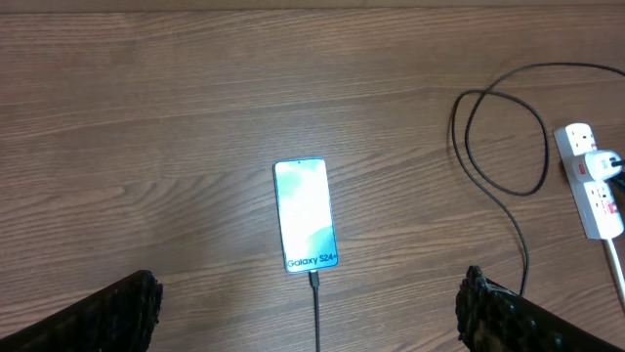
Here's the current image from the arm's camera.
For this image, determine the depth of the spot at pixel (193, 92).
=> ~45.9 cm
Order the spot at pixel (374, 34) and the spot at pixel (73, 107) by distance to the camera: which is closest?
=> the spot at pixel (73, 107)
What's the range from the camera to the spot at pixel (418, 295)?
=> ~47.6 cm
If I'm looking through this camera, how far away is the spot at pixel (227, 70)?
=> ~47.5 cm
